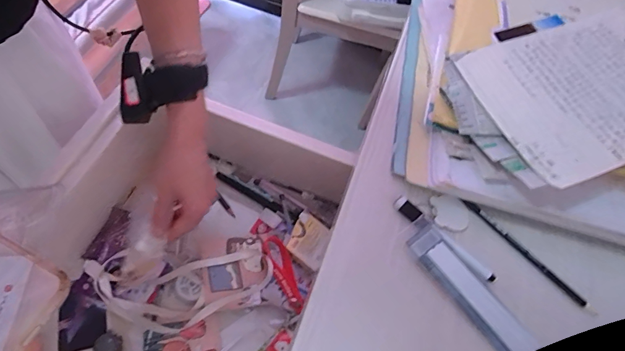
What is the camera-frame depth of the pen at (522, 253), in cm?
34.7
